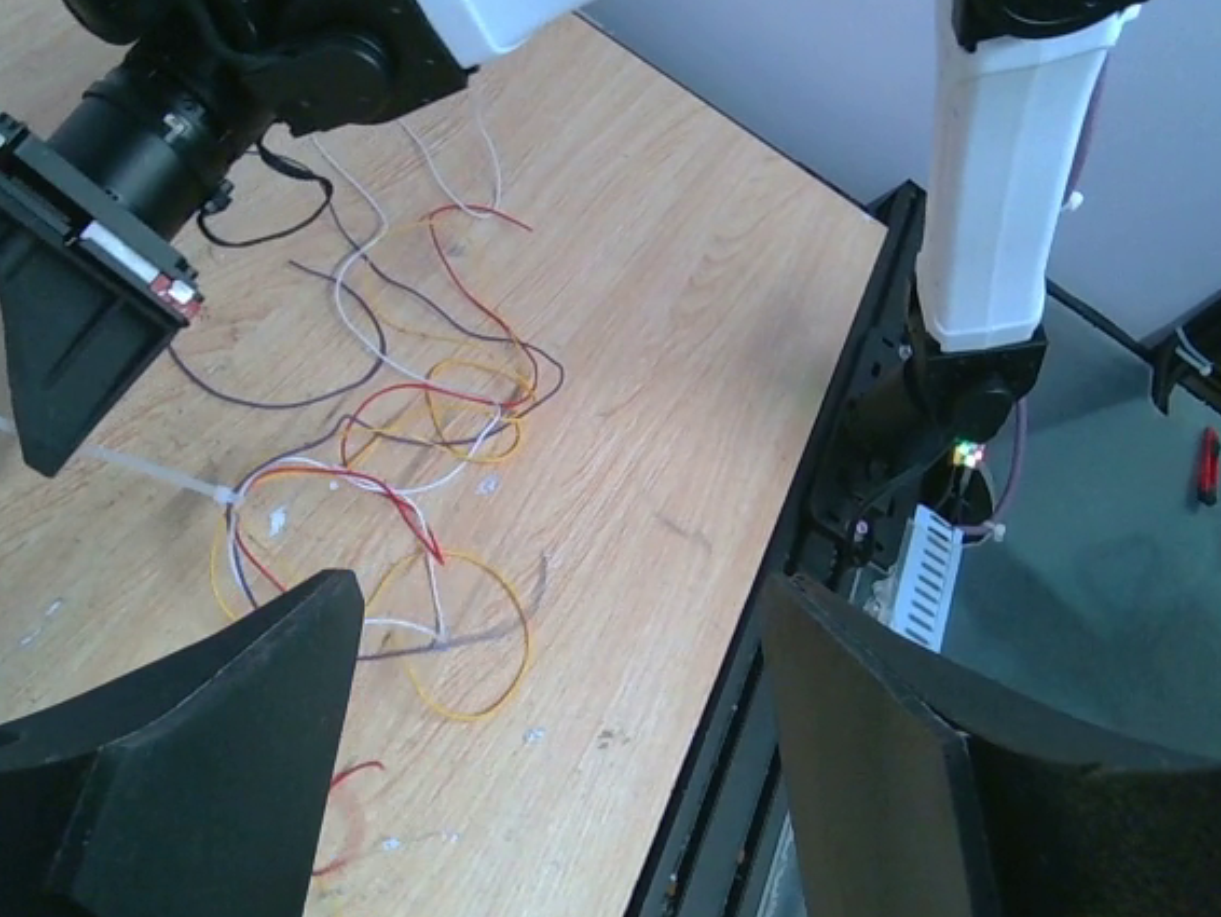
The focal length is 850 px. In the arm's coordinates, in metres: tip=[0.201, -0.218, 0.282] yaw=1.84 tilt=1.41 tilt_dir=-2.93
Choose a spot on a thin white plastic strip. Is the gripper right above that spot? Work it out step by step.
Thin white plastic strip: pixel (221, 495)
Where the gripper would land: (343, 833)
Gap right in the picture ≈ -0.081 m
Gap up in the picture ≈ 0.157 m
Picture right, in the arm's axes = (cos(yaw), sin(yaw)) = (cos(1.84), sin(1.84)) = (-0.266, 0.964)
Picture up, in the arm's axes = (-sin(yaw), cos(yaw)) = (-0.964, -0.266)
Move = gap right × picture right + gap up × picture up = -0.081 × (-0.266, 0.964) + 0.157 × (-0.964, -0.266) = (-0.130, -0.120) m
New position = tip + move = (0.201, -0.218) + (-0.130, -0.120) = (0.071, -0.338) m
Distance to move = √((-0.130)² + (-0.120)²) = 0.177 m
Lined up (within 0.02 m)? 0.177 ≥ 0.02, so no
